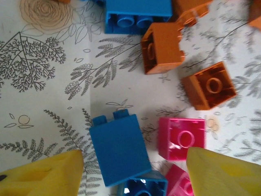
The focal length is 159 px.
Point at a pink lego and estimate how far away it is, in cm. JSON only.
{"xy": [182, 139], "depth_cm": 12.5}
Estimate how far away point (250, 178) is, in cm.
5.9
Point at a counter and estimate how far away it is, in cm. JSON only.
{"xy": [49, 102], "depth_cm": 12.3}
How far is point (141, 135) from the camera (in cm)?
10.4
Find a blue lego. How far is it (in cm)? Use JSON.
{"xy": [119, 149], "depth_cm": 10.1}
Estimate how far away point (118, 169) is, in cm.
9.9
